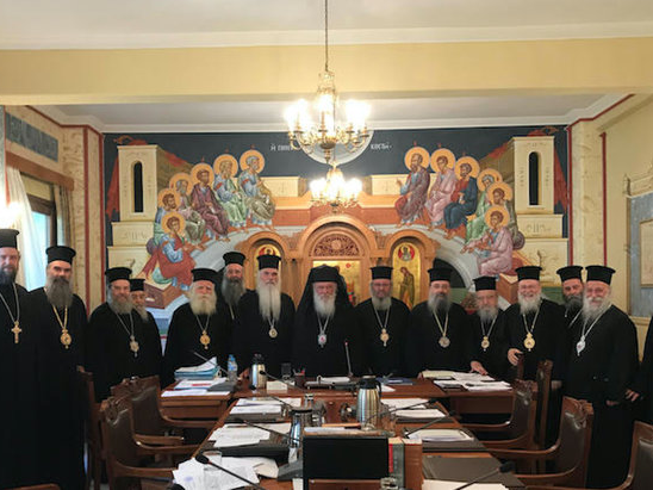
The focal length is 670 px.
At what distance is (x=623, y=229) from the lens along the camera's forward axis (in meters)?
7.88

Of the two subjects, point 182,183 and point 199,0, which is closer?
point 199,0

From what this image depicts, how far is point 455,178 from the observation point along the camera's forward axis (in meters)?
8.84

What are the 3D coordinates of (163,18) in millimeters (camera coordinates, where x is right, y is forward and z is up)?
(-1295, 5281, 1801)

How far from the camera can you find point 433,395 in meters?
4.42

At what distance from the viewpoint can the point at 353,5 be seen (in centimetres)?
509

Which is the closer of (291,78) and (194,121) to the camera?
(291,78)

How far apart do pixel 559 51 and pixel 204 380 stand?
13.0ft

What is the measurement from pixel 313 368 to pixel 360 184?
3.24 m

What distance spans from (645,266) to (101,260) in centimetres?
657

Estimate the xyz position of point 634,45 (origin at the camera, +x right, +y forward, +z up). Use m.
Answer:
(2.56, 5.63, 1.65)

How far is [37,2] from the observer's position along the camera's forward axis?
16.2ft

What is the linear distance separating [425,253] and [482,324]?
2.12 meters

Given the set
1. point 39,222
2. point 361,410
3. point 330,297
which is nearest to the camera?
point 361,410

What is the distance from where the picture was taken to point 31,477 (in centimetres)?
484

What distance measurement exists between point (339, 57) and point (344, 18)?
0.41 metres

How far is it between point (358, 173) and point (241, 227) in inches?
67.1

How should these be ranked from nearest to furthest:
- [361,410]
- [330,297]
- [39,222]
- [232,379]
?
[361,410] < [232,379] < [330,297] < [39,222]

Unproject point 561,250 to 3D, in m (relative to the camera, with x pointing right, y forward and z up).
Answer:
(3.05, 8.77, -0.08)

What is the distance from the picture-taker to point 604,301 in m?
5.58

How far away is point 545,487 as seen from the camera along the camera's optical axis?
308 centimetres

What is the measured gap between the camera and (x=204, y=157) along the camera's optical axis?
8886mm

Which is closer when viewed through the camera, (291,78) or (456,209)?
(291,78)
